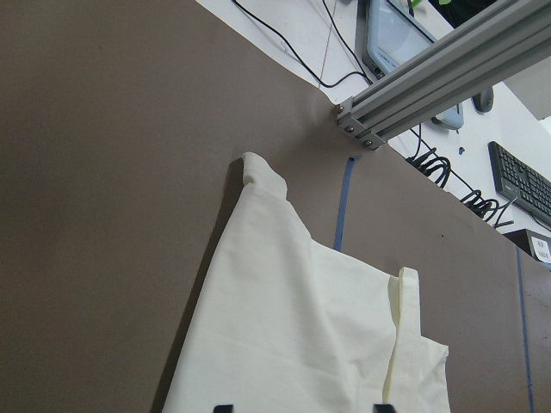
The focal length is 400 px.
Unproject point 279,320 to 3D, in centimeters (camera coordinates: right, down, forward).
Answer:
(0.3, 9.7, 34.7)

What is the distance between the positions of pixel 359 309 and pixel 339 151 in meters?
0.179

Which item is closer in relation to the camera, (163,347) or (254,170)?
(163,347)

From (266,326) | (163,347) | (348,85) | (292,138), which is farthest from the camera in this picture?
(348,85)

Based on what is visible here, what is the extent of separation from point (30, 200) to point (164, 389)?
15.4 centimetres

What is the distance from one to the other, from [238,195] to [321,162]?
0.401 ft

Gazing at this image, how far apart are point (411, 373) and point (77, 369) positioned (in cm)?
33.3

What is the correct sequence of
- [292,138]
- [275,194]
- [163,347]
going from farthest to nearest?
1. [292,138]
2. [275,194]
3. [163,347]

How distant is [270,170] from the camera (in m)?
0.366

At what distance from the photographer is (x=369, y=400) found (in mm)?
381

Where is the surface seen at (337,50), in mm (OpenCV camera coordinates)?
(110, -286, 721)

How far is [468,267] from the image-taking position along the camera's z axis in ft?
1.863

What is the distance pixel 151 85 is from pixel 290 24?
0.400 metres

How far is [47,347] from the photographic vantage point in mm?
241

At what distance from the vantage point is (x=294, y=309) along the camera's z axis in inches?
14.18

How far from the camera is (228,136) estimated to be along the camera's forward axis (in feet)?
1.232

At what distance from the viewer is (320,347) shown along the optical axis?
1.198ft

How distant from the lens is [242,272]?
340 mm

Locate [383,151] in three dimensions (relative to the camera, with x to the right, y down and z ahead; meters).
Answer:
(0.139, -0.075, 0.519)

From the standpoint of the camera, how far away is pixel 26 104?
0.901 ft

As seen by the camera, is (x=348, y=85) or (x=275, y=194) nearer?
(x=275, y=194)

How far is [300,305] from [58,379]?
7.86 inches

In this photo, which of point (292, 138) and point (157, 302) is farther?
point (292, 138)
